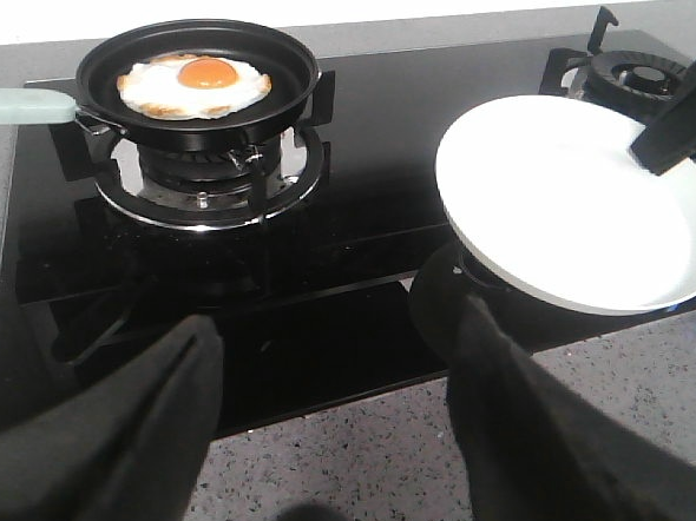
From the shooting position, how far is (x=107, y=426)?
7.7cm

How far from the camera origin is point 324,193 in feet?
1.466

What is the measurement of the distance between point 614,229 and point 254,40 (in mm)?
299

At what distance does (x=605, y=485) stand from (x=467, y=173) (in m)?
0.320

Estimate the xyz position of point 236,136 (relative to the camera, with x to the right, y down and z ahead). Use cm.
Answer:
(-7.0, -7.8, 36.1)

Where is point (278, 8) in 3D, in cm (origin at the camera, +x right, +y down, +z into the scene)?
(-8.1, -29.6, 66.9)

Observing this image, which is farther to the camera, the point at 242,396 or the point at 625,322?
the point at 625,322

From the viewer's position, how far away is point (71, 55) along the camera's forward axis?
0.589 metres

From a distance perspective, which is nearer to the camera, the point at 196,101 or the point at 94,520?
the point at 94,520

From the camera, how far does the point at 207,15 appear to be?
2.120 feet

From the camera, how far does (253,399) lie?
0.315 m

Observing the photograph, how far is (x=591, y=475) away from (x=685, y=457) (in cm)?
29.4

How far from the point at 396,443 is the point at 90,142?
0.996 ft

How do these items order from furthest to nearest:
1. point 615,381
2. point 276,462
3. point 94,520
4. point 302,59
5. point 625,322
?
1. point 302,59
2. point 625,322
3. point 615,381
4. point 276,462
5. point 94,520

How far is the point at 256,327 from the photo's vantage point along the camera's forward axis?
1.147 ft

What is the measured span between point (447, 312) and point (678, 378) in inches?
5.42

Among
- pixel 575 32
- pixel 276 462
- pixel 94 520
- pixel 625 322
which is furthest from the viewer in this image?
pixel 575 32

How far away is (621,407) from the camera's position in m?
0.331

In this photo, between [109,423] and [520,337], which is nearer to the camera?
[109,423]

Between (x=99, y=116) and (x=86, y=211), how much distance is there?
0.085 m

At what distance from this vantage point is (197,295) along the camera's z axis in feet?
1.197

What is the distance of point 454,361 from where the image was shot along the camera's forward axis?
0.399ft

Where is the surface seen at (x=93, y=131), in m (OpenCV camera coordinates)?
(-0.174, -0.088, 0.394)
